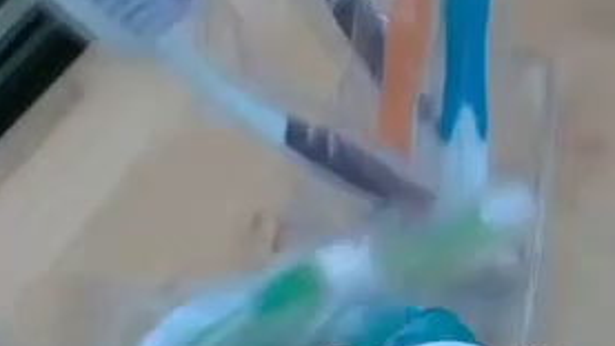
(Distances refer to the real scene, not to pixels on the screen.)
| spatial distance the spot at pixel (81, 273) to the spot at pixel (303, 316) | 7.1 inches |
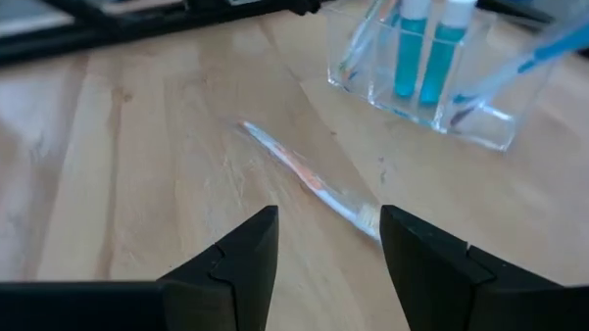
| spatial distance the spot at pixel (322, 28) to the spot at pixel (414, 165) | 10.7 inches |
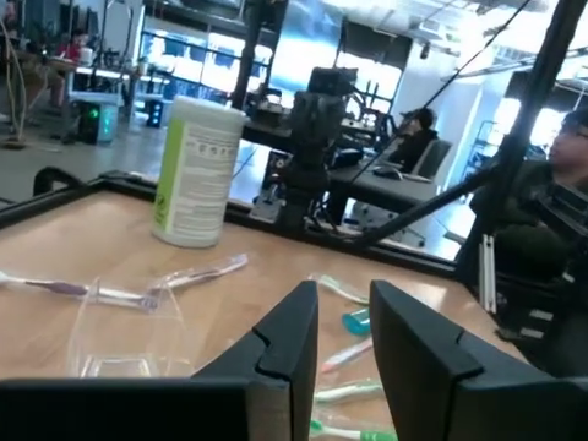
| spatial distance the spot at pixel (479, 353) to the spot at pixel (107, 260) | 20.1 inches |
